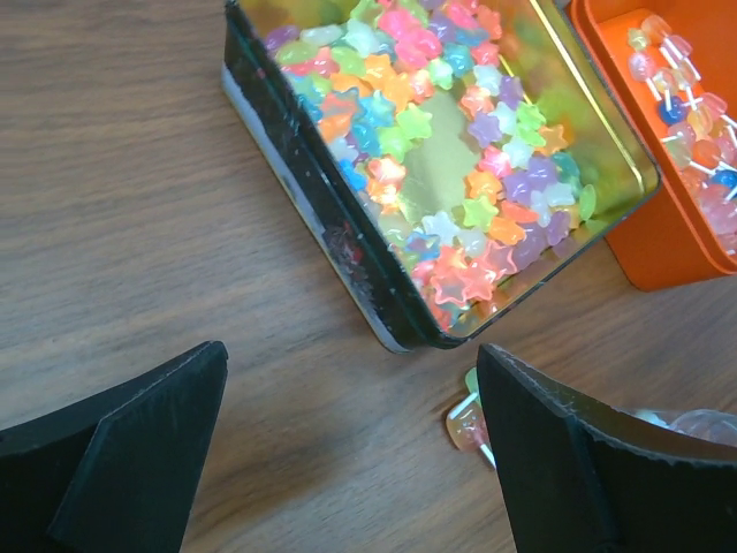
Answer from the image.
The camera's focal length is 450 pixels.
1. does the spot at (80, 292) exceed 400 mm in distance from the camera
Return a boolean.
False
2. What's the camera's distance to the spot at (532, 156)?
It's 268 mm away.
3. The spot at (461, 449) — depth?
About 220 mm from the camera.
4. What's the camera's distance to the spot at (455, 148)?
I'd estimate 249 mm.
5. How far off is the spot at (288, 305) from whoever took this picture?
Estimated at 207 mm.
